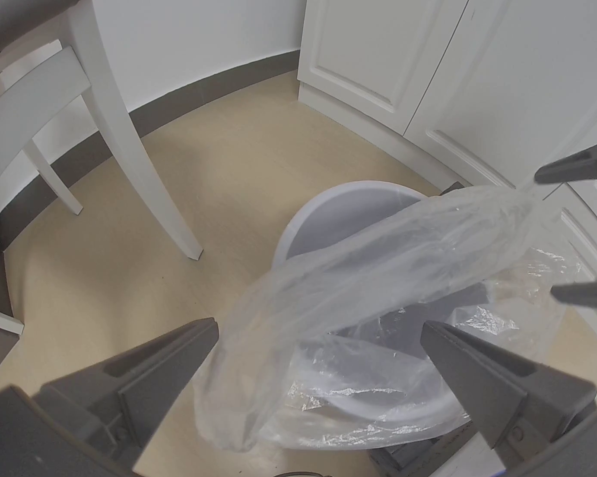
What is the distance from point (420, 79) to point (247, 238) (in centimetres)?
53.9

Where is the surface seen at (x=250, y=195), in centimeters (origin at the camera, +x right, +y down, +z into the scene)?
(-11.2, -9.7, 50.4)

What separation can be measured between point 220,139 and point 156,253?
1.177 feet

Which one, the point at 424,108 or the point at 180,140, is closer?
the point at 424,108

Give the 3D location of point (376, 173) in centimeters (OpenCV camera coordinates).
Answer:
(21.6, -17.8, 57.7)

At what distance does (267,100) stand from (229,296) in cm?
66.4

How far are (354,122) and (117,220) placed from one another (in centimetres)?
70.6

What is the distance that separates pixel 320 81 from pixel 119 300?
76.4 cm

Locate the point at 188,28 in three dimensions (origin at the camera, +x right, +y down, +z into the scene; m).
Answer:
(-0.318, -0.560, 0.415)

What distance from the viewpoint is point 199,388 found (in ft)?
1.050

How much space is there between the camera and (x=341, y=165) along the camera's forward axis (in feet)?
1.900

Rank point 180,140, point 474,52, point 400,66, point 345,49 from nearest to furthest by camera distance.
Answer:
point 474,52 < point 400,66 < point 345,49 < point 180,140

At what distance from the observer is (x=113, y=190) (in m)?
0.471

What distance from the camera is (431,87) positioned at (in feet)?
1.280

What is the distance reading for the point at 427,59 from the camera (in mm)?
349

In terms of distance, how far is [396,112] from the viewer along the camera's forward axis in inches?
19.58

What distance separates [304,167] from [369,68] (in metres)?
0.320

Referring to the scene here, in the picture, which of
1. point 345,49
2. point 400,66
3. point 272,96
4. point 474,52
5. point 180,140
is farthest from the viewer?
point 272,96

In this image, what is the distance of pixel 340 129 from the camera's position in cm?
65.5

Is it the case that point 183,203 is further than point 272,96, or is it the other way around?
point 272,96

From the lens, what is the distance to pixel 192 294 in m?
0.391

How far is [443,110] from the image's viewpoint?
40.9 centimetres

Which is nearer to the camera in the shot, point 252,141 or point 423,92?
point 423,92
